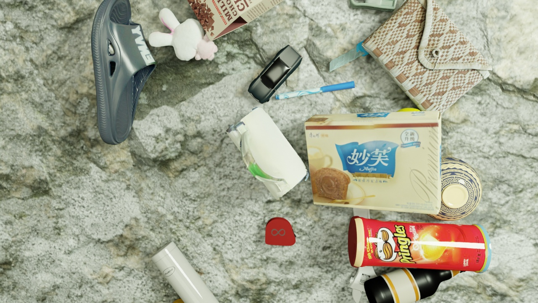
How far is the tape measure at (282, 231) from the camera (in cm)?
73.6
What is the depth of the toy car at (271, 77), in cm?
68.3
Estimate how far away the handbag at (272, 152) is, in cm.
63.5
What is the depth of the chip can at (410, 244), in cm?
65.6
